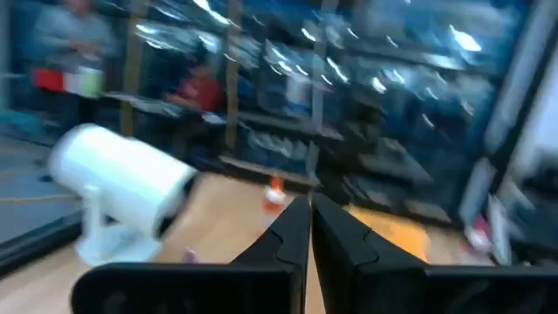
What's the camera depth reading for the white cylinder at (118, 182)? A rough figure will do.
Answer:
Its depth is about 34 cm.
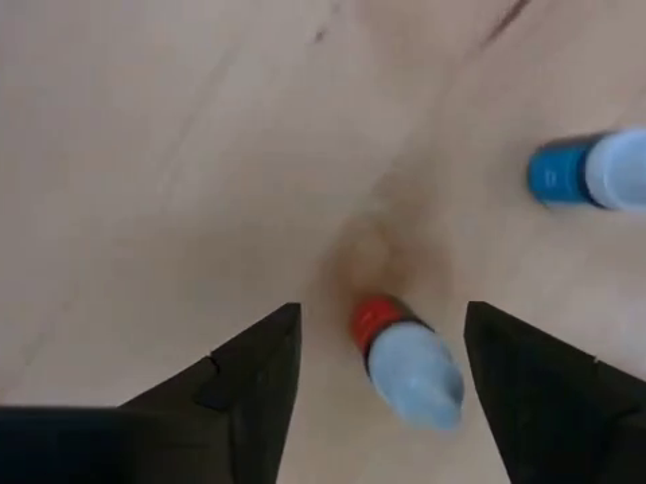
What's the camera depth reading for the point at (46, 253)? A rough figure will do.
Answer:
Its depth is about 11 cm.
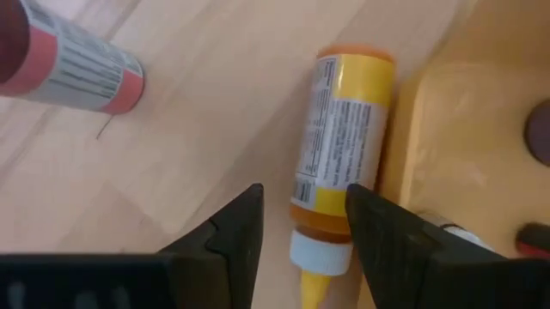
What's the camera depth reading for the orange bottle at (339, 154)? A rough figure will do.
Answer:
Its depth is about 11 cm.
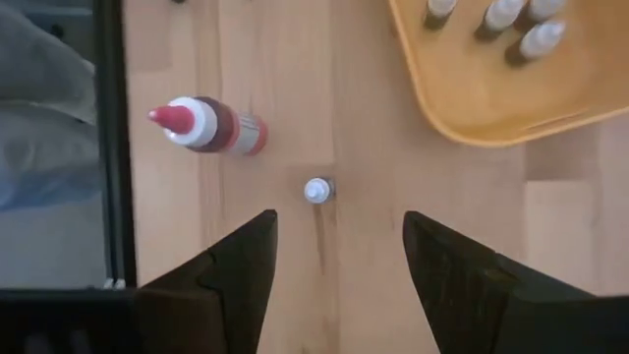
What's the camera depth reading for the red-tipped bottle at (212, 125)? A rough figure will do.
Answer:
Its depth is about 18 cm.
